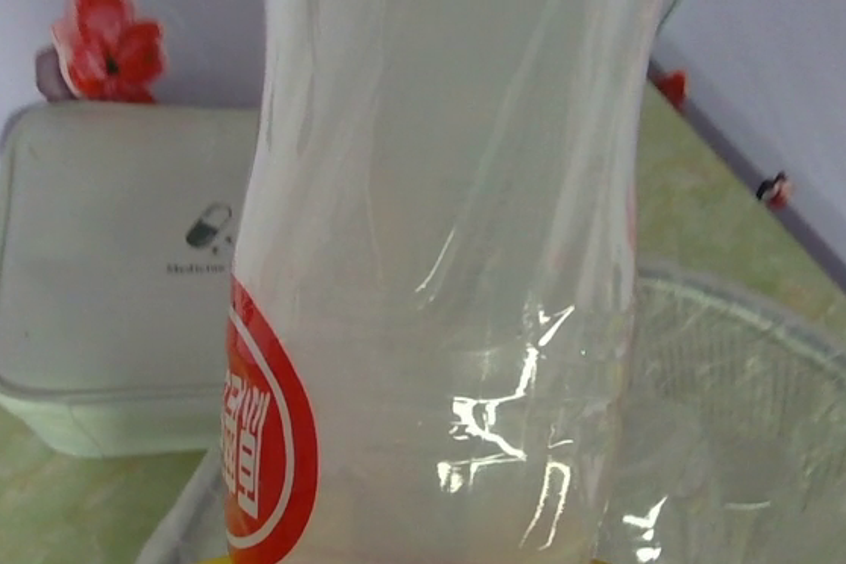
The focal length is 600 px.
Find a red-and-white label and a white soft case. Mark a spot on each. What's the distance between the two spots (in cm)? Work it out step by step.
Red-and-white label: at (270, 470), depth ~ 7.0 cm
White soft case: at (106, 284), depth ~ 35.9 cm
Difference across the image ~ 17.0 cm
Depth difference = 35.9 - 7.0 = 28.9 cm
Straight-line distance = sqrt(difference across the image**2 + depth difference**2) = sqrt(17.0**2 + 28.9**2) = 33.5 cm
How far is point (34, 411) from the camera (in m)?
0.33
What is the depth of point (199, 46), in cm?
42.8
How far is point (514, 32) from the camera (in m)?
0.07
